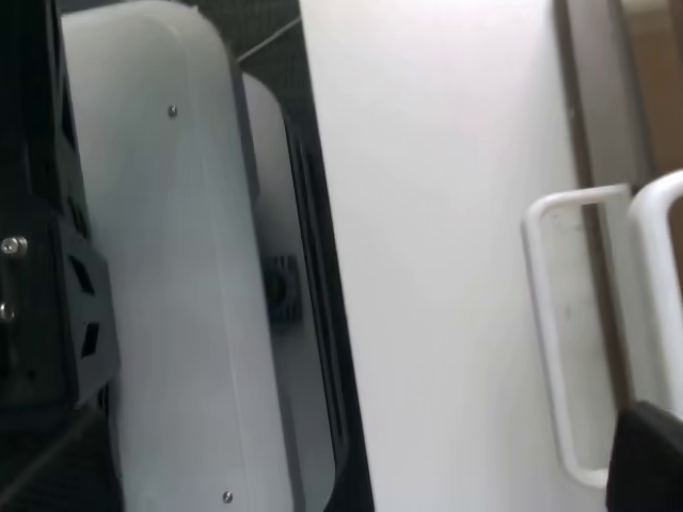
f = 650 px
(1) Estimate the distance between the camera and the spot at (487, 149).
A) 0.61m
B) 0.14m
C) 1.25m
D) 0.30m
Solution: D
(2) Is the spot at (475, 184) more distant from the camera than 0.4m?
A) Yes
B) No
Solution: B
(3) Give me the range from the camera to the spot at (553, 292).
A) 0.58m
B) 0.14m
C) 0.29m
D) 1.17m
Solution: C
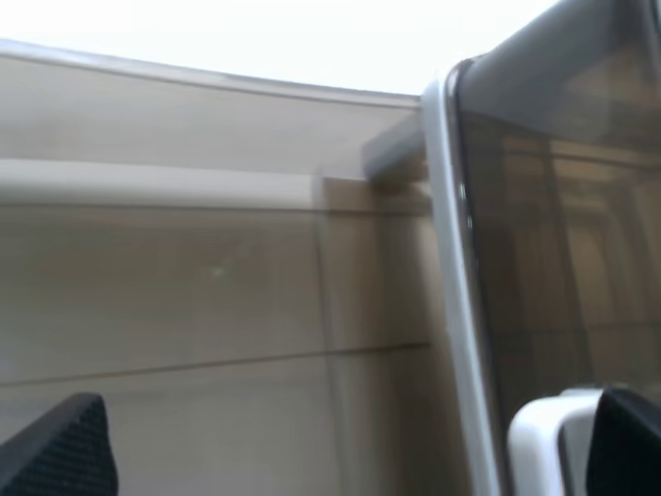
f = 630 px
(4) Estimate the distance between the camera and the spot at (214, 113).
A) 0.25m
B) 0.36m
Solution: A
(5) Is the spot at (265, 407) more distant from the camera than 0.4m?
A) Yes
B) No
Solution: B
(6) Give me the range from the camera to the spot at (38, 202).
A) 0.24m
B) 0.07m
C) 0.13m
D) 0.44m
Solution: A
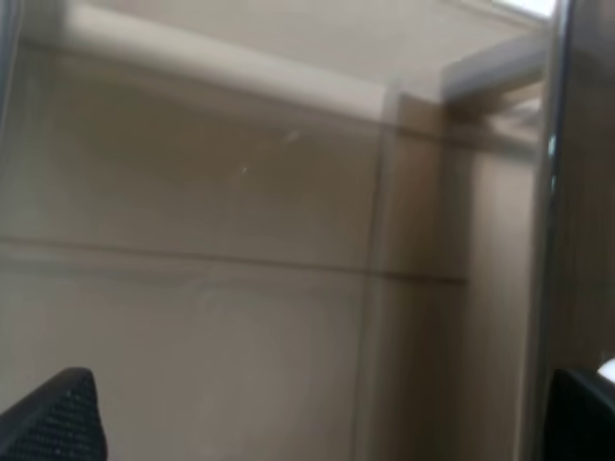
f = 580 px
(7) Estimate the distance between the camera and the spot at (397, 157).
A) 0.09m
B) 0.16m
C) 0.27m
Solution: C
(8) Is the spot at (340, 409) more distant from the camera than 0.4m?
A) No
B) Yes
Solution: A
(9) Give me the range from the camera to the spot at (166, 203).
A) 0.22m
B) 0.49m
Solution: A
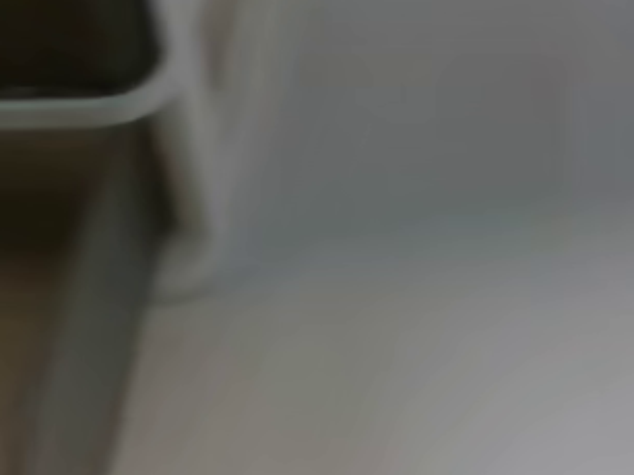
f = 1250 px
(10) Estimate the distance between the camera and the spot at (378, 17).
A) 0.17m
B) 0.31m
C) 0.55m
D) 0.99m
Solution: C
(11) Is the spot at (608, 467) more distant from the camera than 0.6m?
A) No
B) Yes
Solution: A
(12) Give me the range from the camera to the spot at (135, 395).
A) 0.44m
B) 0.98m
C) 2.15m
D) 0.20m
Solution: A
